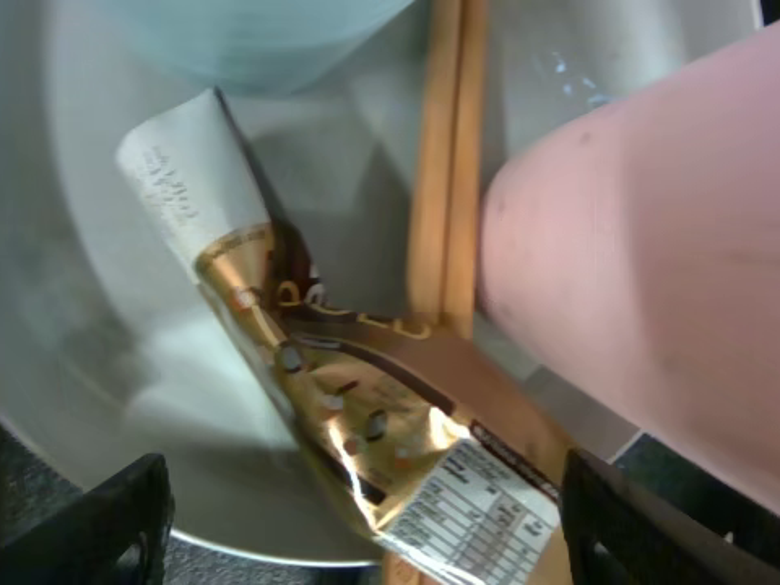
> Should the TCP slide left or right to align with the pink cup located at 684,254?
right
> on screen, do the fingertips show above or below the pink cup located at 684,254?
below
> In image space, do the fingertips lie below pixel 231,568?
no
